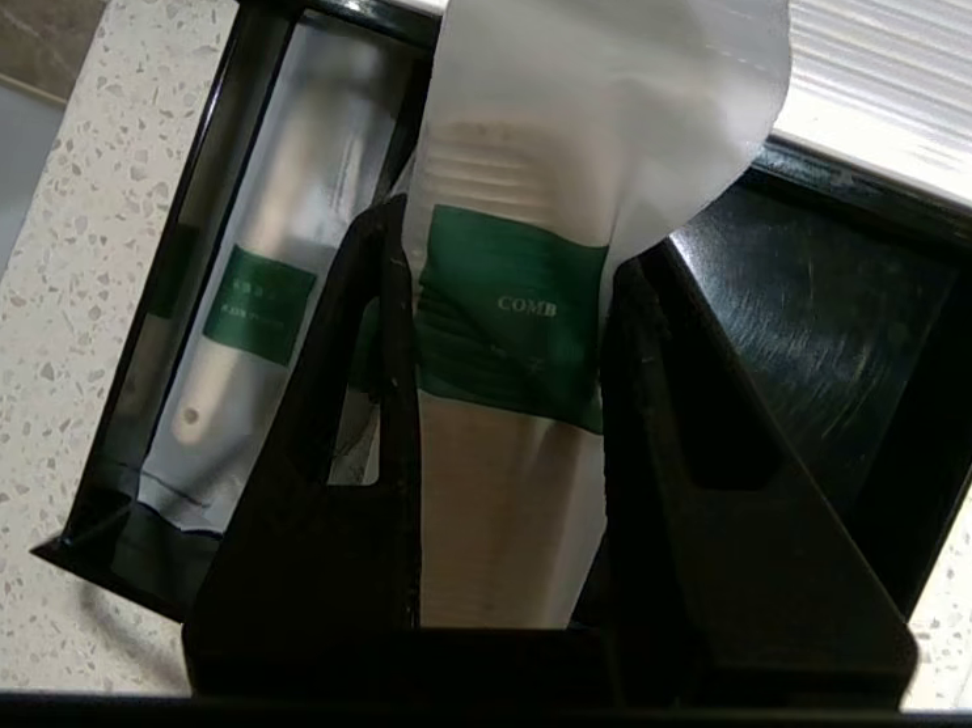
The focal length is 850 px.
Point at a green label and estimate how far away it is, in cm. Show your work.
Position in the image: (254, 320)
Endpoints: (244, 350), (275, 261)
Apparent size = √((275 − 244)² + (350 − 261)²) = 94 px
Actual size ≈ 2.7 cm
Depth = focal length × actual size / apparent size = 850 × 2.7 / 94 = 24.4 cm
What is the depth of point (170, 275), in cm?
23.9
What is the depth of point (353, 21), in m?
0.193
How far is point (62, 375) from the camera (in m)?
0.269
